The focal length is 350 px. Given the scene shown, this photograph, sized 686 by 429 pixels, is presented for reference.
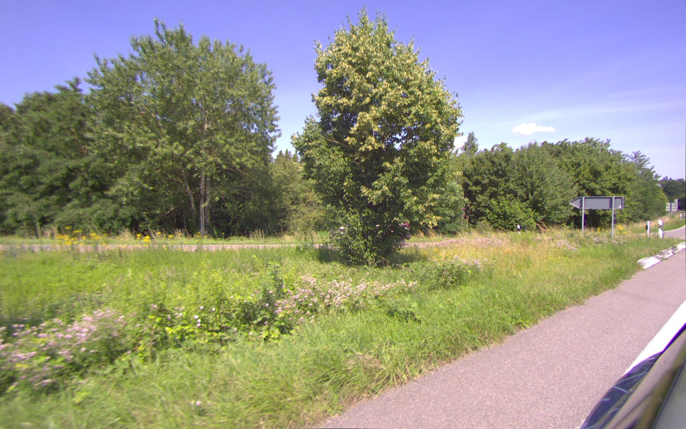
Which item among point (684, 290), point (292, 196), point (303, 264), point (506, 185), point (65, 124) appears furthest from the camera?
point (292, 196)

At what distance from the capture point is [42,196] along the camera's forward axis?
27.3 m

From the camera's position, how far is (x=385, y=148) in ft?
32.3

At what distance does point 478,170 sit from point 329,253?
29564mm

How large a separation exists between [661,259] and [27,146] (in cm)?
3779

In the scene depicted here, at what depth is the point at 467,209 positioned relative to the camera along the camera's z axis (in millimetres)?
38732

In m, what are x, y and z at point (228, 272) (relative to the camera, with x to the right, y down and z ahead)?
(-2.87, 1.55, 9.25)

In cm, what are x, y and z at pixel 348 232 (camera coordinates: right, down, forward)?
(26, 56, 944)

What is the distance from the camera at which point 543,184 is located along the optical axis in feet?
109

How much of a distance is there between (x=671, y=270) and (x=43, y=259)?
18138mm

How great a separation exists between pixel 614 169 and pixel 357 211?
1634 inches

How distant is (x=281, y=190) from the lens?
39.0 meters

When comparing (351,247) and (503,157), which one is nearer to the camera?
(351,247)

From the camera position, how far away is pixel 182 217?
30.8 metres

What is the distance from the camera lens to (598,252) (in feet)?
37.5

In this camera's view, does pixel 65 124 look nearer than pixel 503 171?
Yes

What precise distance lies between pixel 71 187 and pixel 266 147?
1491cm

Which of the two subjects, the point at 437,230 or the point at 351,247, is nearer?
the point at 351,247

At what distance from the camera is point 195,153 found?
27.3 metres

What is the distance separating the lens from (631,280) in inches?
316

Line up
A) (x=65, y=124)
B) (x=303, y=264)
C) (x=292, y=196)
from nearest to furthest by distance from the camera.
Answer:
1. (x=303, y=264)
2. (x=65, y=124)
3. (x=292, y=196)

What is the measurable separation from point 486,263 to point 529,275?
941 millimetres

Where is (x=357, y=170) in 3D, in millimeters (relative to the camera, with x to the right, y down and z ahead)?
(581, -1196, 11094)
